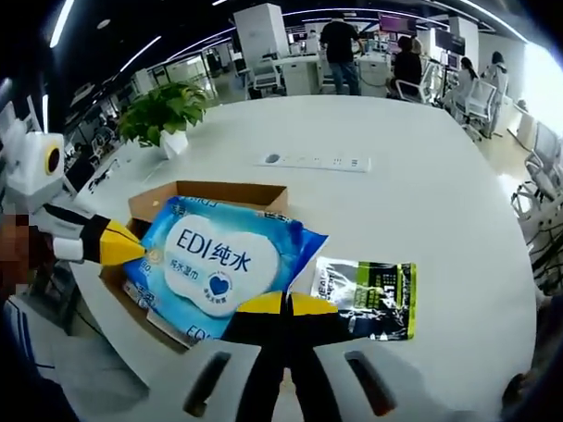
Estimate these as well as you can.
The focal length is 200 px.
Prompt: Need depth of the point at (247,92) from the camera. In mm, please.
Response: 3169 millimetres.

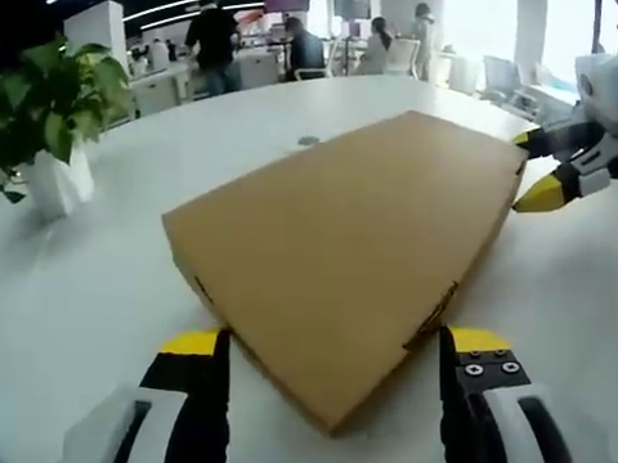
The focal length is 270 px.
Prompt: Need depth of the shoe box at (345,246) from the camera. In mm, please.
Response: 126 millimetres.

